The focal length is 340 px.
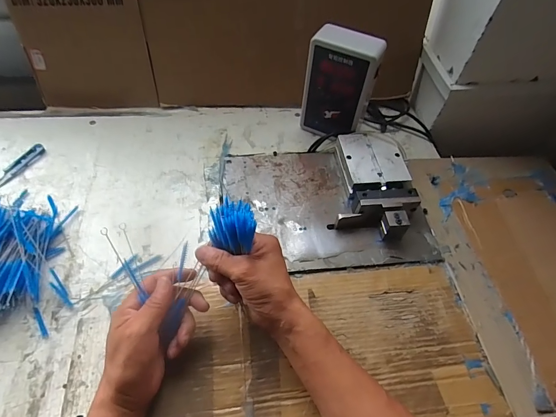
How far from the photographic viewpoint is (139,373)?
33.1 centimetres

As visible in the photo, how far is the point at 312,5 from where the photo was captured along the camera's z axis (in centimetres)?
60.0

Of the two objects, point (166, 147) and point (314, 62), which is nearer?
point (314, 62)

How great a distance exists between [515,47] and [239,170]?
0.93 m

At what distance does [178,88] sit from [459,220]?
57.0 cm

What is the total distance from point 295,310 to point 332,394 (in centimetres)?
8.7

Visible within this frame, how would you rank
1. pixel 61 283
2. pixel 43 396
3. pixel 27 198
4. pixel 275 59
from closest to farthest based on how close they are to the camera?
pixel 43 396
pixel 61 283
pixel 27 198
pixel 275 59

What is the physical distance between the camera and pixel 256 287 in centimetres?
35.1

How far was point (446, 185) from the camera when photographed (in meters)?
0.59

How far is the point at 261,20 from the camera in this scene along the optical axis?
0.62m

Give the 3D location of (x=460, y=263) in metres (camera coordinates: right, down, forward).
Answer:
(0.268, 0.082, 0.499)

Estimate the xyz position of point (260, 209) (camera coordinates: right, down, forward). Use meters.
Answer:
(-0.028, 0.002, 0.532)

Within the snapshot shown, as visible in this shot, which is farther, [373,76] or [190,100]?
[190,100]

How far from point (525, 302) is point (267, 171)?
1.430ft

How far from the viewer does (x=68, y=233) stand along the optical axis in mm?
500

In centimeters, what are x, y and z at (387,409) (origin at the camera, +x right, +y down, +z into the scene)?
(10.6, 19.5, 32.8)

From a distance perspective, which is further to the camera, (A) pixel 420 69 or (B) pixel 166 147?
(A) pixel 420 69

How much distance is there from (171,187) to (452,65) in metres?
0.53

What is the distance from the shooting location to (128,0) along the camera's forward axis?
0.58 m

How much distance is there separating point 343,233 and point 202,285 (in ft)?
0.72

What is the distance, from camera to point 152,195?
1.822 feet

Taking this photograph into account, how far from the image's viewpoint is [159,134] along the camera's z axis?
0.64m

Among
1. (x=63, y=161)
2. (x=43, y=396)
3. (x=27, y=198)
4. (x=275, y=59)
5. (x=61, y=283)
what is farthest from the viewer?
(x=275, y=59)
